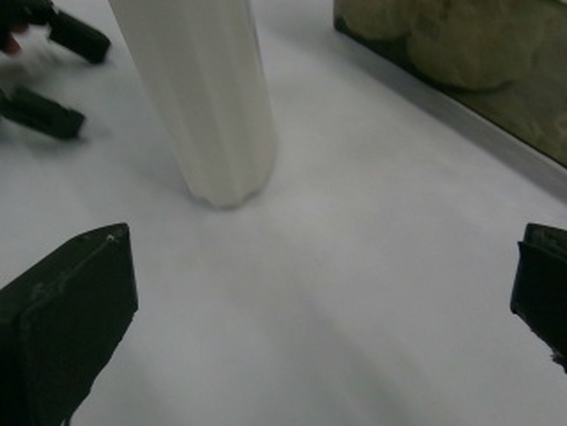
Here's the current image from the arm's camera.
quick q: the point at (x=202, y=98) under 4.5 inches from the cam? No
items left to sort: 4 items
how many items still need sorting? 4 items
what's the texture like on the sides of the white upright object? vertical ridges or flutes
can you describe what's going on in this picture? a gripper's two dark jaws reach in from the lower left and right over a pale, plain surface. a white ridged column-like object stands near the top, with a box-like thing showing round tan shapes at the upper right. a couple of black finger-like parts poke in at the upper left.
